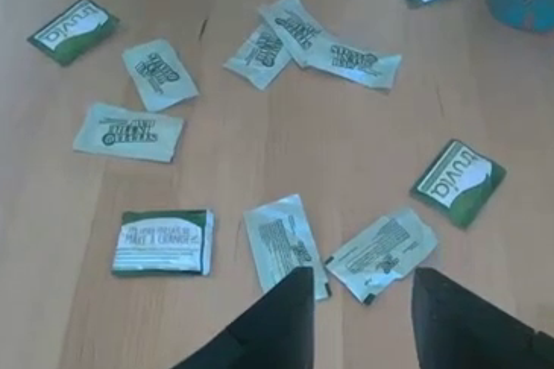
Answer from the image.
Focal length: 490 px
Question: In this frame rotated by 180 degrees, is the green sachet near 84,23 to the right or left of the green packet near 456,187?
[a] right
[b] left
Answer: [a] right

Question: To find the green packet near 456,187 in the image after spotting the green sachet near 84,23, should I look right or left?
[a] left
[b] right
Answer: [b] right

